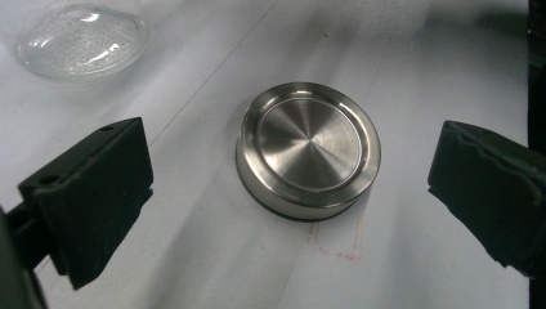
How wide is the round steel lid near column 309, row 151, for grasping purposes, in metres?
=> It's about 0.071 metres across.
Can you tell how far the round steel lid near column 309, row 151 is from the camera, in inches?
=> Around 5.4 inches.
